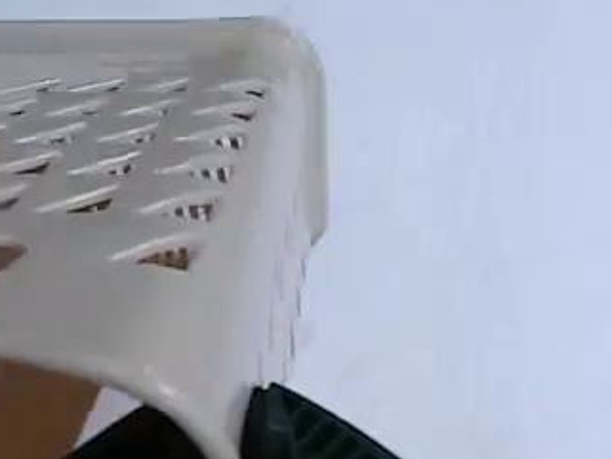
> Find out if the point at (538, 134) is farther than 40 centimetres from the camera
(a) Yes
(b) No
(b) No
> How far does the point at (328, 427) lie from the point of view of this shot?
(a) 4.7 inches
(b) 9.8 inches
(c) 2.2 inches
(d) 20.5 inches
(a) 4.7 inches
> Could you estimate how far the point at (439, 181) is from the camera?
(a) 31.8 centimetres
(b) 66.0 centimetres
(a) 31.8 centimetres
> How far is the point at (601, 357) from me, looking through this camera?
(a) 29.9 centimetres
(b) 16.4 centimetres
(a) 29.9 centimetres
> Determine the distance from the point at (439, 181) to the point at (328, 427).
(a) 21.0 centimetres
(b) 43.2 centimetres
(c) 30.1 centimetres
(a) 21.0 centimetres
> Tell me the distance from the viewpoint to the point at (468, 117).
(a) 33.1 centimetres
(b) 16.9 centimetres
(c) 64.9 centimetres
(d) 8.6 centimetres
(a) 33.1 centimetres
